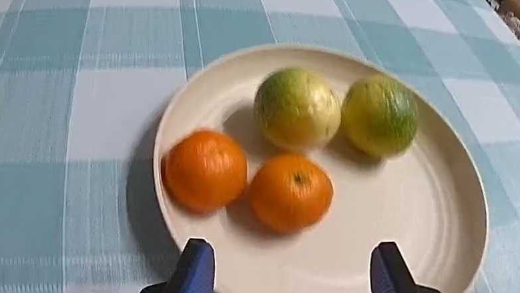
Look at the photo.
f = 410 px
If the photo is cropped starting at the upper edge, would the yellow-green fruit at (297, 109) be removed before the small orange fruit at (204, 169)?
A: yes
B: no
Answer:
A
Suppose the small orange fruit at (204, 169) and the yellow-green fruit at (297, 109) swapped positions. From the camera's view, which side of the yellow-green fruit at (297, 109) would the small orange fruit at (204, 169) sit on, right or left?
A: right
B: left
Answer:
A
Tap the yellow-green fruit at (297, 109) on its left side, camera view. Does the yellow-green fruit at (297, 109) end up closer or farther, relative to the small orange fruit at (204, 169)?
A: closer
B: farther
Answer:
B
